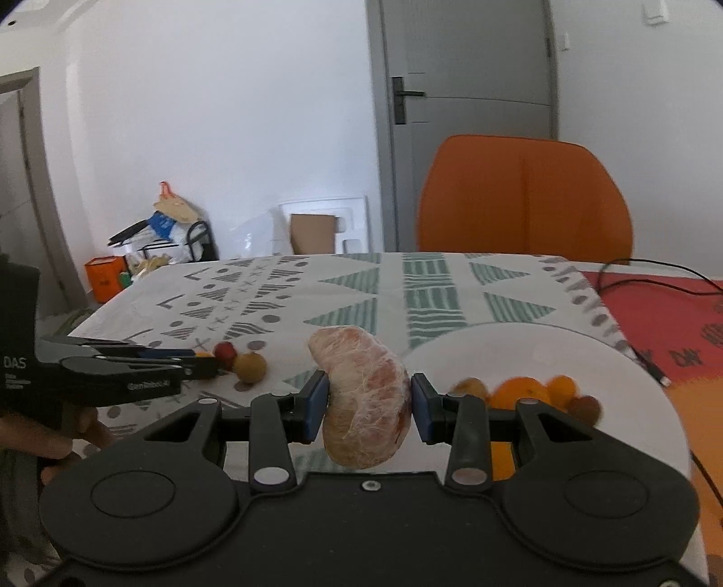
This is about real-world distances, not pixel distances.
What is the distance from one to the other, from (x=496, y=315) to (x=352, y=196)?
1415 mm

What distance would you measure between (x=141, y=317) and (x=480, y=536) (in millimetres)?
459

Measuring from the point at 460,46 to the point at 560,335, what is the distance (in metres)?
1.533

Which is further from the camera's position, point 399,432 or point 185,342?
point 185,342

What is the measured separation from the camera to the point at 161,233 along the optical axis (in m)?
1.579

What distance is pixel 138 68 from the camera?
130.2cm

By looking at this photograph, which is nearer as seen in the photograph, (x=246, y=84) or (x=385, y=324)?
(x=385, y=324)

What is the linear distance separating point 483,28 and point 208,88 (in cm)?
141.2

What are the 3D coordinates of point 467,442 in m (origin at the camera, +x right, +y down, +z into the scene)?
(0.022, 0.033, 0.070)

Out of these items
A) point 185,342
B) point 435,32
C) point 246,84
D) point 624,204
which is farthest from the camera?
point 246,84

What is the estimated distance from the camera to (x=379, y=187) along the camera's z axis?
5.172ft

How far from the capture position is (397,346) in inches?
11.30

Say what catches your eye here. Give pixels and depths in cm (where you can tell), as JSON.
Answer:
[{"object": "white plate", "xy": [633, 384], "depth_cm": 17.5}, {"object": "peeled pomelo segment", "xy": [364, 398], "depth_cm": 12.2}, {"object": "red mat", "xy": [669, 316]}]

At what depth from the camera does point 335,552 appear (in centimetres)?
3.9

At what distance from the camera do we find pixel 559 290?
13.48 inches

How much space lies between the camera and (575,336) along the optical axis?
8.71 inches

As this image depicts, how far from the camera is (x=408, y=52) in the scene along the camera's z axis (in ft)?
4.029

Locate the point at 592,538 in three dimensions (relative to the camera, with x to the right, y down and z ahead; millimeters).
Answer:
(34, 38, 34)
